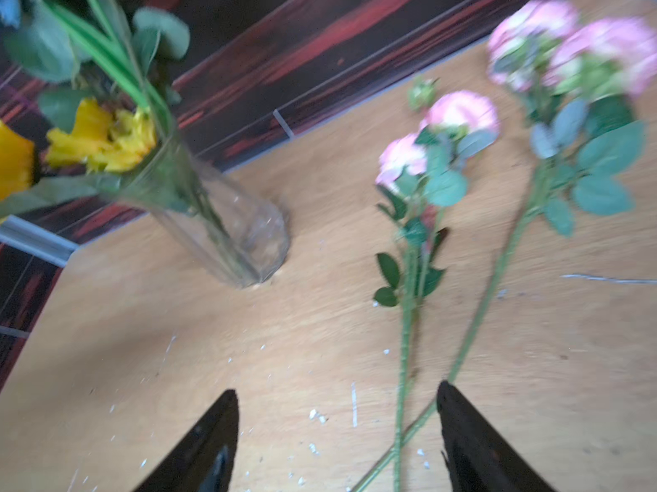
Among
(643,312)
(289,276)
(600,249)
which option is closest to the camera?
(643,312)

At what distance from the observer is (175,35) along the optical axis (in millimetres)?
238

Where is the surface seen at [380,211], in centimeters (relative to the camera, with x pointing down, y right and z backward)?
(-3.8, 6.2, -33.3)

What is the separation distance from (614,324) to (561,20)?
0.262 meters

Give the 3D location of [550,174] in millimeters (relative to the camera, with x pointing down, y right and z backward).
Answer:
(-58, 193, -241)

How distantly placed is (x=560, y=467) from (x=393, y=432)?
10.7 centimetres

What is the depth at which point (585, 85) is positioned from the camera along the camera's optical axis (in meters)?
0.248

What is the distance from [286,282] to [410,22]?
0.377 meters

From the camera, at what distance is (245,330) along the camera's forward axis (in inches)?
13.62

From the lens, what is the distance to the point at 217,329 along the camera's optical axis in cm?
36.9

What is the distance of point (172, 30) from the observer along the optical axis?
0.234 m

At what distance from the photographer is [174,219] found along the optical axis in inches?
11.26

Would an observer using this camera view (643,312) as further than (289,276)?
No

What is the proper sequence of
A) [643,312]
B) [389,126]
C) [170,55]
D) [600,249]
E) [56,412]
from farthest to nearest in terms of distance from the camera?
[56,412]
[389,126]
[170,55]
[600,249]
[643,312]

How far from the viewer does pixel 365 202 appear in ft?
1.161

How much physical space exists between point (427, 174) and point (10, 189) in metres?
0.325

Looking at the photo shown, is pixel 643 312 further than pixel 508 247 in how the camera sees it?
No

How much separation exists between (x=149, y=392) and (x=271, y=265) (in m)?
0.224

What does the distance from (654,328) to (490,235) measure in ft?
0.388

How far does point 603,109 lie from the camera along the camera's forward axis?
0.783ft

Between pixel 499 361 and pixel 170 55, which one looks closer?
pixel 499 361

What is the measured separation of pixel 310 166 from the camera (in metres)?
0.440

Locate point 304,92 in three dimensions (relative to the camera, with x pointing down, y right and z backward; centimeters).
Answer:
(-23.6, -3.9, -46.3)
